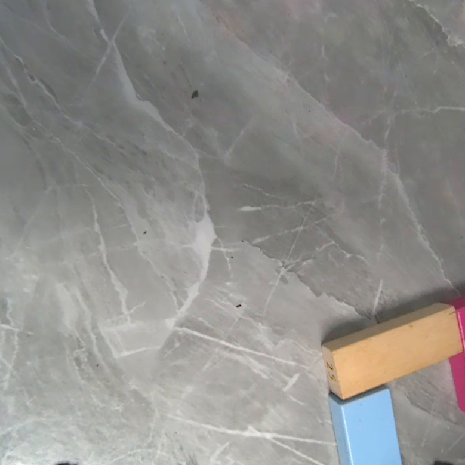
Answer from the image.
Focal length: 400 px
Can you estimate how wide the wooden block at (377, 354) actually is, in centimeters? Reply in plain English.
The estimated width of the wooden block at (377, 354) is 2.8 centimeters.

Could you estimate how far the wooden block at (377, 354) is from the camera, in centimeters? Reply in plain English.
In this image, the depth of the wooden block at (377, 354) is roughly 20.6 centimeters.

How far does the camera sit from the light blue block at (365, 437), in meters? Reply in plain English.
The light blue block at (365, 437) is at a depth of 0.204 meters.

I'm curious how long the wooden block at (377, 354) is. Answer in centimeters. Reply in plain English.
The maximum extent of the wooden block at (377, 354) is roughly 7.7 centimeters.

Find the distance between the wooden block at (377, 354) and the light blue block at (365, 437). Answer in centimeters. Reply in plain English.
In the real scene, the wooden block at (377, 354) and the light blue block at (365, 437) are separated by 3.9 centimeters, point to point.

